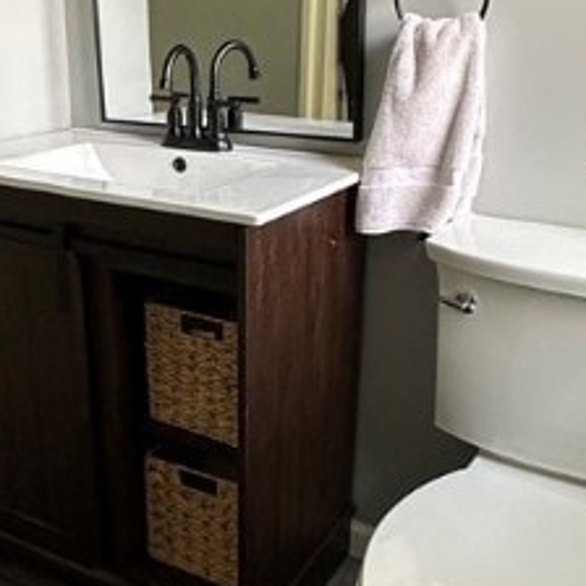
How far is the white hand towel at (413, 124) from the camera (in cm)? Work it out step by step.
Endpoints: (442, 17), (418, 235)
True size ~ 38.2 cm
Size in pixels = sqrt((442 - 418)**2 + (235 - 17)**2) = 219 px
Focal length ~ 780 px
Depth = focal length * true size / size in pixels = 780 * 38.2 / 219 = 136.1 cm
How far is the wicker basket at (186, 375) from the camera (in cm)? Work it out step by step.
Endpoints: (149, 302), (236, 447)
True size ~ 29.7 cm
Size in pixels = sqrt((236 - 149)**2 + (447 - 302)**2) = 169 px
Depth = focal length * true size / size in pixels = 780 * 29.7 / 169 = 137.1 cm
